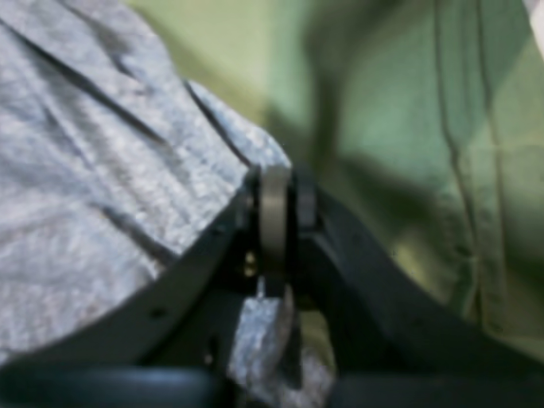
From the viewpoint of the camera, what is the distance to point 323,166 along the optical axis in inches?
7.43

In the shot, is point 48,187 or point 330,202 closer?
point 330,202

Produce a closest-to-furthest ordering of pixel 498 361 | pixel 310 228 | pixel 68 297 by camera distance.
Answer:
pixel 498 361 < pixel 310 228 < pixel 68 297

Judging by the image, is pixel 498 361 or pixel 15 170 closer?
pixel 498 361

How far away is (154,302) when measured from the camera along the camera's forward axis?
0.203 ft

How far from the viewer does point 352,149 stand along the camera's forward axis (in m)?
0.188

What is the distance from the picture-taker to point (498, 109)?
18.2 centimetres

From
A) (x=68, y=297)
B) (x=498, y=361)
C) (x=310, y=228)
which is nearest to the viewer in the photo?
(x=498, y=361)

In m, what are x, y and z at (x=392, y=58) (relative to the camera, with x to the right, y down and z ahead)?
(0.078, -0.094, 0.200)

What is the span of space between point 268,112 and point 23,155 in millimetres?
136

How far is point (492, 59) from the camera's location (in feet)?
0.639

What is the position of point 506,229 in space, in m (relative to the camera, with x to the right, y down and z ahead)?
(0.127, 0.014, 0.165)

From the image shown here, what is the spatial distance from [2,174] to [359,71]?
0.214 meters

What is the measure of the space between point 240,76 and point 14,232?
15.3cm

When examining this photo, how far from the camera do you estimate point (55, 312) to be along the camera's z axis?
0.507 ft

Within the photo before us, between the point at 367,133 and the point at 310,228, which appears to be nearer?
the point at 310,228

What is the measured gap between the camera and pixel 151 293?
0.213ft

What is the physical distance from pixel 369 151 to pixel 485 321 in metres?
0.110

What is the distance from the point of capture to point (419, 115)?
0.609ft

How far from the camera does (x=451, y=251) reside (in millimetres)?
164

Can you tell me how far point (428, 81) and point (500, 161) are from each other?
64 mm

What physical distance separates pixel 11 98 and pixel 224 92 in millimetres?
116

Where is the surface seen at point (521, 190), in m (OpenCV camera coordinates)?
(0.138, -0.008, 0.167)
